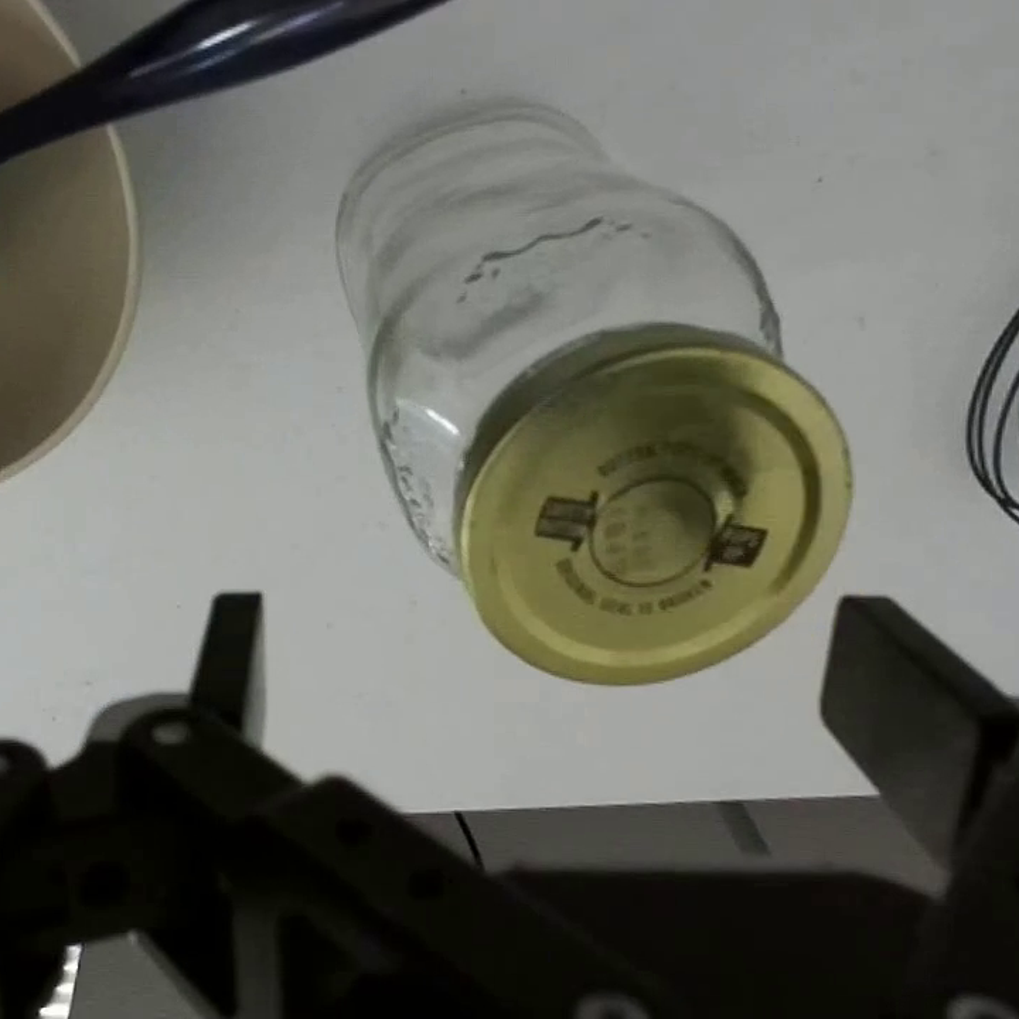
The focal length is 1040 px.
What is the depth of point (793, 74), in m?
0.300
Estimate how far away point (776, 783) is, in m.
0.451
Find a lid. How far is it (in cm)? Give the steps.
Pixel: (657, 483)
Edges: (463, 505), (848, 505)
Size in pixels = 848 - 463 = 385 px
Physical size ≈ 6.1 cm
Distance from the camera = focal length · physical size / size in pixels = 1040 · 6.1 / 385 = 16.5 cm
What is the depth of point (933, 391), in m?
0.356
